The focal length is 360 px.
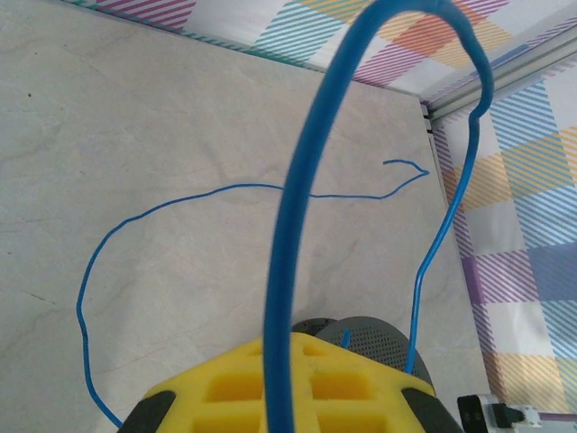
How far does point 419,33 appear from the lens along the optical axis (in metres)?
0.473

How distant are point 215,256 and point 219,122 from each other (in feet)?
0.484

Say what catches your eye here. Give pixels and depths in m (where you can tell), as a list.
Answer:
- spool (383, 336): 0.363 m
- blue cable (290, 225)

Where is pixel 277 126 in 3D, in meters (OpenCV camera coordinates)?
(-0.007, -0.111, 0.434)

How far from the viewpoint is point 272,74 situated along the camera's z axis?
448 mm

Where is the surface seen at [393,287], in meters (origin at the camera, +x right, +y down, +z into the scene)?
(0.153, 0.097, 0.491)

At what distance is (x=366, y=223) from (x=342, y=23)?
0.836ft

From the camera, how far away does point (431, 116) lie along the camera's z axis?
0.701m

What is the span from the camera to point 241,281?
1.178 feet

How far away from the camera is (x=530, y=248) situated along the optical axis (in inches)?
23.26

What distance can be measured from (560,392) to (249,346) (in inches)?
27.73

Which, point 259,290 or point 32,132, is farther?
point 259,290

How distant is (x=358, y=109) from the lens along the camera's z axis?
1.753 ft

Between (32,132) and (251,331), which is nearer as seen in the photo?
(32,132)

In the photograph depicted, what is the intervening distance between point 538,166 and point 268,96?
468 mm

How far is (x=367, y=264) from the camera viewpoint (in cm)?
47.1

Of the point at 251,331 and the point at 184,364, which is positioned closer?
the point at 184,364

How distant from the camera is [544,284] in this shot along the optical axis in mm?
575
